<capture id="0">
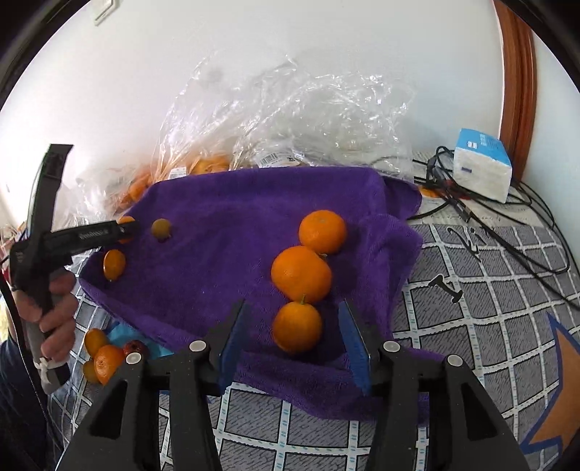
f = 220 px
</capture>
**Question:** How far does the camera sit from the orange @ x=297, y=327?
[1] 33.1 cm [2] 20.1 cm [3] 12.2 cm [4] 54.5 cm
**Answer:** 3

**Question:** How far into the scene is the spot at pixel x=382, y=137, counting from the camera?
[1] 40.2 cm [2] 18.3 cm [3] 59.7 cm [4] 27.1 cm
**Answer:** 4

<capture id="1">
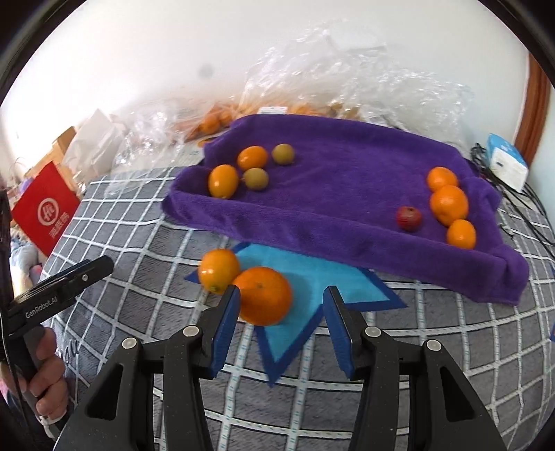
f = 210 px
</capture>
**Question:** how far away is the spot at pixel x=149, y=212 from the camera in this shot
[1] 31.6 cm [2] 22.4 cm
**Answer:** 2

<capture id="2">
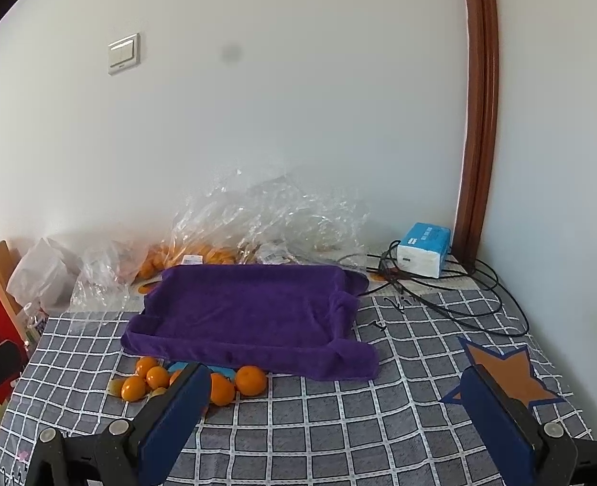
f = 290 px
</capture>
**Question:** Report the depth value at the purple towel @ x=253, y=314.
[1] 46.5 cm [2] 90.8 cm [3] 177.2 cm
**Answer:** 1

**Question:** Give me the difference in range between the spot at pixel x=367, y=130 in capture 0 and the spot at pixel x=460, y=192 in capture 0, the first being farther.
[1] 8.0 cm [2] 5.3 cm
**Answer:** 2

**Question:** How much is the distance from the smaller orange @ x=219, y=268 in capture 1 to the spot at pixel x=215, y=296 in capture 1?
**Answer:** 2.8 cm

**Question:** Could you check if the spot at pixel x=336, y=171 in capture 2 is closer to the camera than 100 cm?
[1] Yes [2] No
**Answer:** 1

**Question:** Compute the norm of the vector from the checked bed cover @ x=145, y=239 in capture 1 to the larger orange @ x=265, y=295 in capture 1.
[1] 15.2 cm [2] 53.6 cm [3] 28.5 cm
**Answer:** 1

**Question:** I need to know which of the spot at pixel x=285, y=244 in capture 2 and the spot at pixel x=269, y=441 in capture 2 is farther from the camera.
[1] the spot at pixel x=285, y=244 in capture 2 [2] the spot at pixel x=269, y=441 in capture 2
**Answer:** 1

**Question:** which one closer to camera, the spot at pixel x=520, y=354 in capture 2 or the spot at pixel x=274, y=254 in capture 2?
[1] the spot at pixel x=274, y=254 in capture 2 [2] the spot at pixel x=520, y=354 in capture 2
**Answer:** 2

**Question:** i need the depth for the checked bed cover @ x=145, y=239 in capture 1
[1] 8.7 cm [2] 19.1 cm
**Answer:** 2

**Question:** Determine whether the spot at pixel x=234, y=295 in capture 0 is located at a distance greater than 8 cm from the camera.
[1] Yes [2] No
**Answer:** 1

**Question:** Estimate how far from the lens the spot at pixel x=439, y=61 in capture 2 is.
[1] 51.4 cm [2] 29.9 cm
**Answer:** 1

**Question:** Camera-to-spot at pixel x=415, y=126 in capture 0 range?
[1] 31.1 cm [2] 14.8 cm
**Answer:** 1

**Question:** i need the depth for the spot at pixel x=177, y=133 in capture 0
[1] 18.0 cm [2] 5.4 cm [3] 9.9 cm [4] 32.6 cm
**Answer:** 4

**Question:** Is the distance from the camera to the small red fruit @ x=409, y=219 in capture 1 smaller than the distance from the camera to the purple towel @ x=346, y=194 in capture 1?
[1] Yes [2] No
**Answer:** 1

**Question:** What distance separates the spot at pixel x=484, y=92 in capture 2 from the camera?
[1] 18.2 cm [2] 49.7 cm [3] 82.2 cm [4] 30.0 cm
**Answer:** 2

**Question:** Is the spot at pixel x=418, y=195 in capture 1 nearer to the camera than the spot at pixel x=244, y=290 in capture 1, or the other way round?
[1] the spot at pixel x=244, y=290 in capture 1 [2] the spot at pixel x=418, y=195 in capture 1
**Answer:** 1

